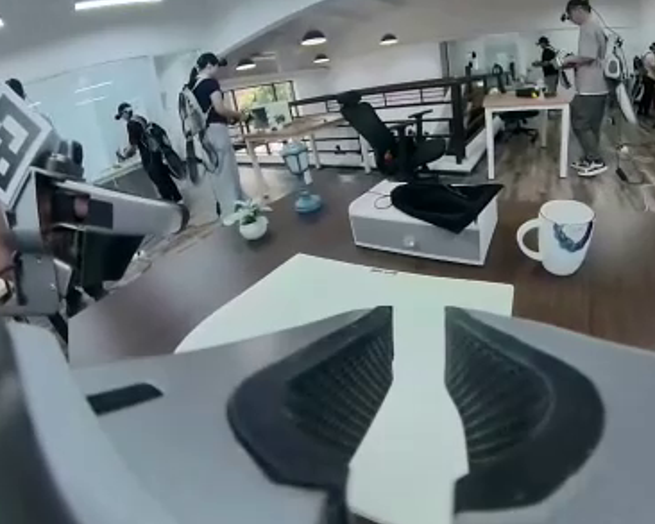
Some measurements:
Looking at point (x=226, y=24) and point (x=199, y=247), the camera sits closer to point (x=199, y=247).
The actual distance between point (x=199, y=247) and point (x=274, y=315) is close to 0.45 m.
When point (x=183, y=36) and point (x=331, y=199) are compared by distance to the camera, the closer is point (x=331, y=199).
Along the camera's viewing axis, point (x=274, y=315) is 0.37 m out.
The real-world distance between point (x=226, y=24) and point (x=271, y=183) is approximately 2.91 m.
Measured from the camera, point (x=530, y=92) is 1.67 m away.
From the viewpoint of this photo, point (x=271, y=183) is 3.63 m away.
